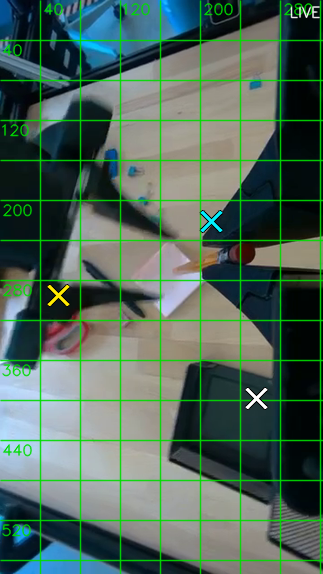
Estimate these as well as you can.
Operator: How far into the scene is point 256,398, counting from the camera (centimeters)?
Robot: ~32.2cm
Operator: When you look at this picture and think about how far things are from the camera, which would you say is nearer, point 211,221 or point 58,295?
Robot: Point 58,295
